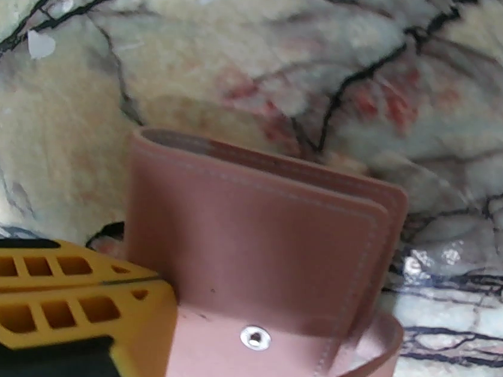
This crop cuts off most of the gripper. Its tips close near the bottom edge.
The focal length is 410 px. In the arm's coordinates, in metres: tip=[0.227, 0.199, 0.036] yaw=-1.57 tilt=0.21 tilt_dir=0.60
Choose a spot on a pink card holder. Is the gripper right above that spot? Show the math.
Pink card holder: pixel (274, 250)
Going straight down, the gripper lands at: (317, 325)
Gap right in the picture ≈ -0.012 m
Gap up in the picture ≈ 0.022 m
Picture right, in the arm's axes = (cos(yaw), sin(yaw)) = (cos(-1.57), sin(-1.57)) = (0.001, -1.000)
Picture up, in the arm's axes = (-sin(yaw), cos(yaw)) = (1.000, 0.001)
Move = gap right * picture right + gap up * picture up = -0.012 * (0.001, -1.000) + 0.022 * (1.000, 0.001) = (0.022, 0.012) m
Goal = tip + move = (0.227, 0.199) + (0.022, 0.012) = (0.249, 0.211) m
Length of the move = sqrt(0.022^2 + 0.012^2) = 0.025 m
Lined up (within 0.02 m)? 0.025 >= 0.02, so no
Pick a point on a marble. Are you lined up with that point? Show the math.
Marble: pixel (497, 37)
Going straight down, the gripper lands at: (317, 325)
Gap right in the picture ≈ 0.048 m
Gap up in the picture ≈ 0.078 m
Picture right, in the arm's axes = (cos(yaw), sin(yaw)) = (cos(-1.57), sin(-1.57)) = (0.001, -1.000)
Picture up, in the arm's axes = (-sin(yaw), cos(yaw)) = (1.000, 0.001)
Move = gap right * picture right + gap up * picture up = 0.048 * (0.001, -1.000) + 0.078 * (1.000, 0.001) = (0.078, -0.048) m
Goal = tip + move = (0.227, 0.199) + (0.078, -0.048) = (0.305, 0.151) m
Length of the move = sqrt(0.078^2 + (-0.048)^2) = 0.092 m
Lined up (within 0.02 m)? 0.092 >= 0.02, so no
